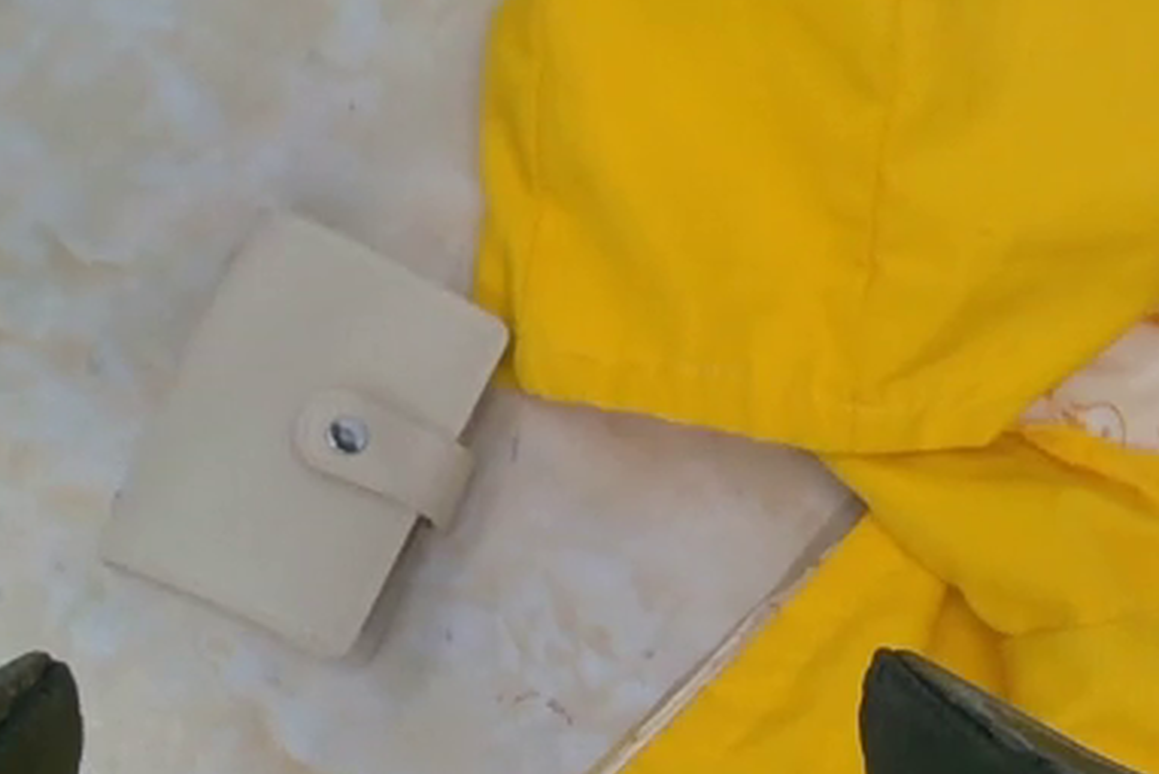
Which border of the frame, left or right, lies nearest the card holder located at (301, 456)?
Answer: Left
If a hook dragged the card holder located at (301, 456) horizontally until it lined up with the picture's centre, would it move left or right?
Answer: Right
